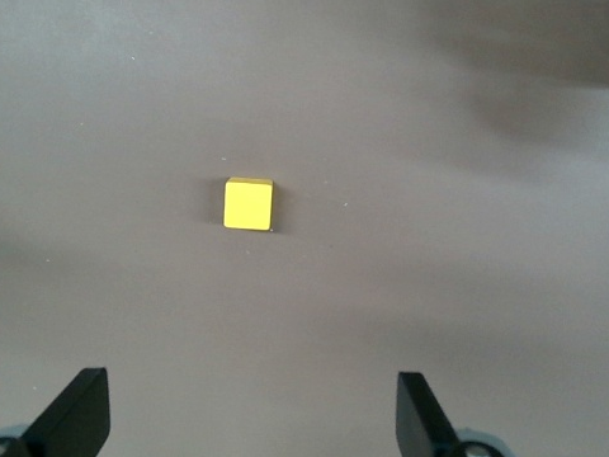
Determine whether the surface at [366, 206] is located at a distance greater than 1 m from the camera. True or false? false
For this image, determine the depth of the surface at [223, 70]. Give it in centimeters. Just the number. 54.4
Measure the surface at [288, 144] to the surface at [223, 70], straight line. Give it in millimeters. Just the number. 110
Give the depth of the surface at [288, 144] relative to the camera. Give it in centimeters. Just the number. 56.3
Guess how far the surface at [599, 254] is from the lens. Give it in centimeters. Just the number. 59.9
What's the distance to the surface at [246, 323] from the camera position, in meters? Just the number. 0.608
